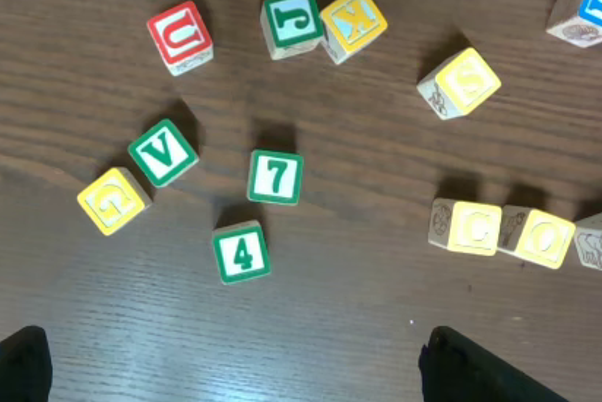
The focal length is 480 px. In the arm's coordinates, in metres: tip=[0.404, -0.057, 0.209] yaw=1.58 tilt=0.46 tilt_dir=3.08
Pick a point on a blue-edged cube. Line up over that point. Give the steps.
Blue-edged cube: at (595, 8)
Going straight down, the gripper lands at: (220, 243)
Offset right in the picture ≈ 0.221 m
Offset up in the picture ≈ 0.141 m
Picture right, in the arm's axes = (cos(yaw), sin(yaw)) = (cos(1.58), sin(1.58)) = (-0.009, 1.000)
Picture up, in the arm's axes = (-sin(yaw), cos(yaw)) = (-1.000, -0.009)
Move = offset right × picture right + offset up × picture up = 0.221 × (-0.009, 1.000) + 0.141 × (-1.000, -0.009) = (-0.143, 0.220) m
Target = tip + move = (0.404, -0.057) + (-0.143, 0.220) = (0.261, 0.163) m
Distance to move = √((-0.143)² + 0.220²) = 0.262 m
Lined up already (within 0.02 m)? 0.262 ≥ 0.02, so no
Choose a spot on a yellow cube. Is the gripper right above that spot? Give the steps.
Yellow cube: at (114, 199)
Going straight down, the gripper lands at: (220, 243)
Offset right in the picture ≈ -0.063 m
Offset up in the picture ≈ 0.026 m
Picture right, in the arm's axes = (cos(yaw), sin(yaw)) = (cos(1.58), sin(1.58)) = (-0.009, 1.000)
Picture up, in the arm's axes = (-sin(yaw), cos(yaw)) = (-1.000, -0.009)
Move = offset right × picture right + offset up × picture up = -0.063 × (-0.009, 1.000) + 0.026 × (-1.000, -0.009) = (-0.025, -0.063) m
Target = tip + move = (0.404, -0.057) + (-0.025, -0.063) = (0.379, -0.120) m
Distance to move = √((-0.025)² + (-0.063)²) = 0.068 m
Lined up (within 0.02 m)? 0.068 ≥ 0.02, so no
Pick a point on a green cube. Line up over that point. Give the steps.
Green cube: at (162, 154)
Going straight down, the gripper lands at: (220, 243)
Offset right in the picture ≈ -0.035 m
Offset up in the picture ≈ 0.052 m
Picture right, in the arm's axes = (cos(yaw), sin(yaw)) = (cos(1.58), sin(1.58)) = (-0.009, 1.000)
Picture up, in the arm's axes = (-sin(yaw), cos(yaw)) = (-1.000, -0.009)
Move = offset right × picture right + offset up × picture up = -0.035 × (-0.009, 1.000) + 0.052 × (-1.000, -0.009) = (-0.052, -0.035) m
Target = tip + move = (0.404, -0.057) + (-0.052, -0.035) = (0.352, -0.092) m
Distance to move = √((-0.052)² + (-0.035)²) = 0.063 m
Lined up already (within 0.02 m)? 0.063 ≥ 0.02, so no
